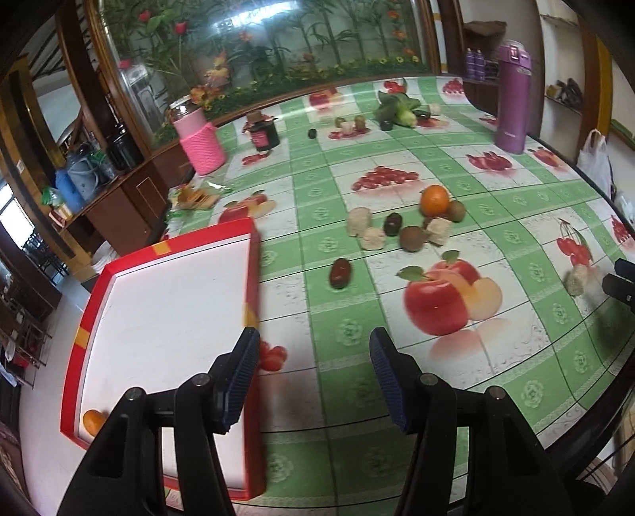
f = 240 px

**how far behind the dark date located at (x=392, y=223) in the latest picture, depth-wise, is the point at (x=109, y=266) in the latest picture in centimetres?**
4.6 cm.

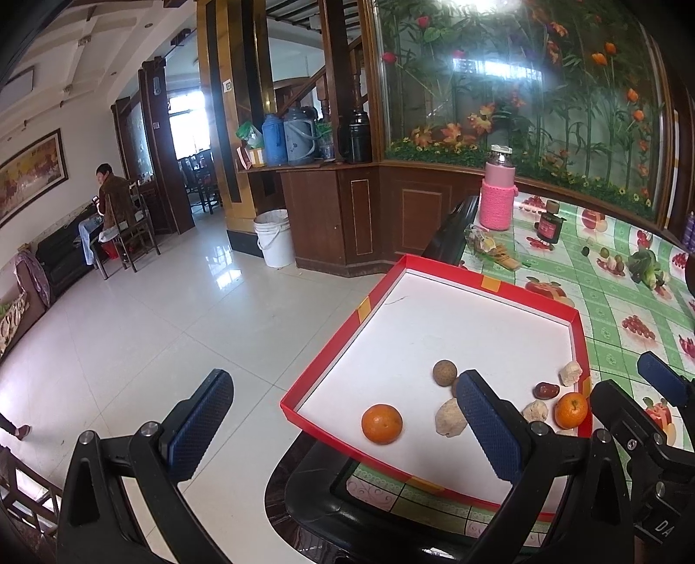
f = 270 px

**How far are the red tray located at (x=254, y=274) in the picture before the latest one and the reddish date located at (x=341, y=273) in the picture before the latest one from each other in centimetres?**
8.1 cm.

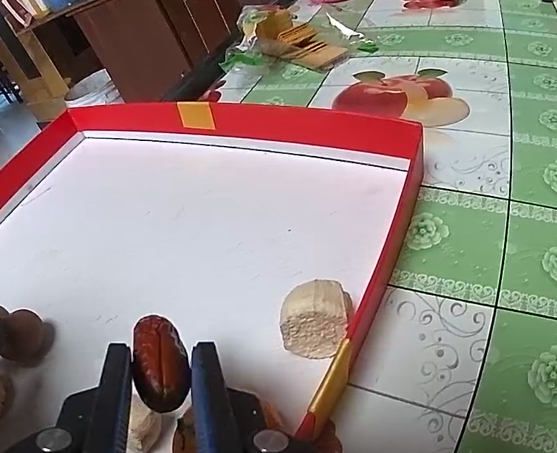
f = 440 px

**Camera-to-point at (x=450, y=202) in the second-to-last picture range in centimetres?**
129.8 cm.

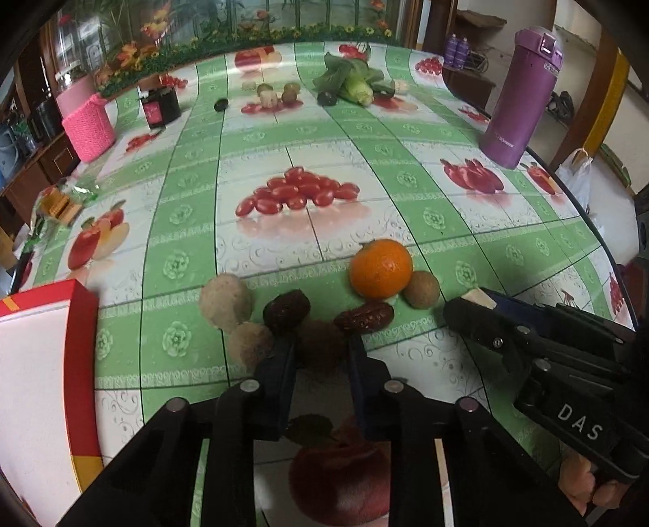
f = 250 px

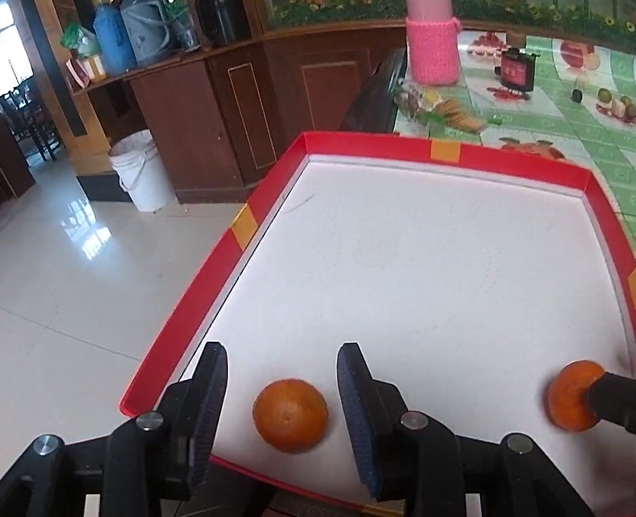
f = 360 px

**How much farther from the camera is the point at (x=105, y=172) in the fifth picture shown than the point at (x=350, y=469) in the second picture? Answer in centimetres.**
163.9 cm.

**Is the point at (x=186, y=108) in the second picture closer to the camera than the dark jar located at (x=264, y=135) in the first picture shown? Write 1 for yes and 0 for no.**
0

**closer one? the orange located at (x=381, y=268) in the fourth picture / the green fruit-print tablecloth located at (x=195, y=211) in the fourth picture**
The orange.

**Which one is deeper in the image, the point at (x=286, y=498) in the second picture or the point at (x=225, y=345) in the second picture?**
The point at (x=225, y=345) in the second picture.

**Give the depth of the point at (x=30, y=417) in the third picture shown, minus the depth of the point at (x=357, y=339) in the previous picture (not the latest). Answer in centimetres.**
3.8 cm.

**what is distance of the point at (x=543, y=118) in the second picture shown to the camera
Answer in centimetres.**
85.3 cm.

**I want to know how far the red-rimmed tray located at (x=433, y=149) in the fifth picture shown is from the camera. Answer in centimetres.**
27.8 cm.

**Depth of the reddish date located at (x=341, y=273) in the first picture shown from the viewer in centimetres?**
20.4 cm.

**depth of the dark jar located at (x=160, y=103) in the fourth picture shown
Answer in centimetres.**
24.3 cm.

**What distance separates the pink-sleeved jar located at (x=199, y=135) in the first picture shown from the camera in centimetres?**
40.6 cm.

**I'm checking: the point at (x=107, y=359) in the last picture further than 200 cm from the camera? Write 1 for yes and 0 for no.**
0

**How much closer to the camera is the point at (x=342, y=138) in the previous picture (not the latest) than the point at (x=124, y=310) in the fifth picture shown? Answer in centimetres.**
103.8 cm.

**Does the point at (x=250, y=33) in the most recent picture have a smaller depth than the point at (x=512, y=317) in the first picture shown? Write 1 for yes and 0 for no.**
0

